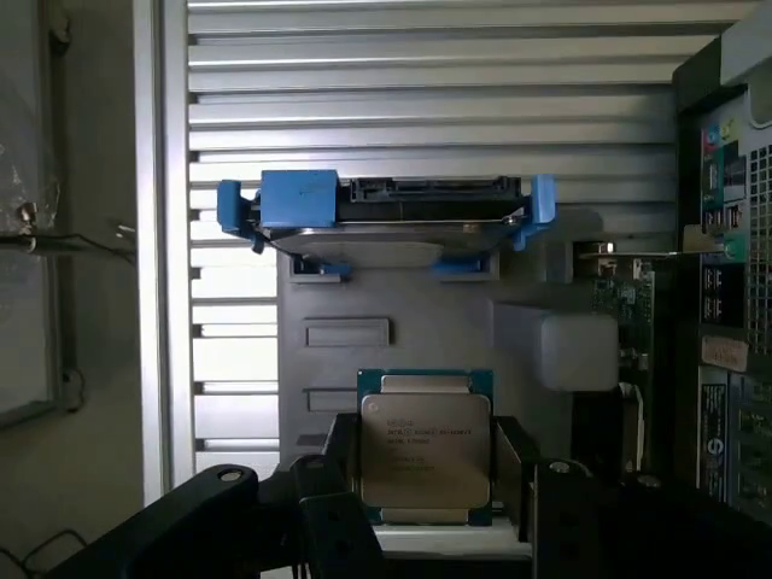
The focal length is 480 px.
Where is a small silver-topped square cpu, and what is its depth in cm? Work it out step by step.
Pixel: (425, 458)
Edges: (425, 393), (425, 508)
Size in pixels = 508 - 393 = 115 px
Physical size: about 3.2 cm
Depth = focal length * physical size / size in pixels = 480 * 3.2 / 115 = 13.4 cm
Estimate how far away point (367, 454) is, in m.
0.136
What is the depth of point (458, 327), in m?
0.314
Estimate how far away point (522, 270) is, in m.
0.312
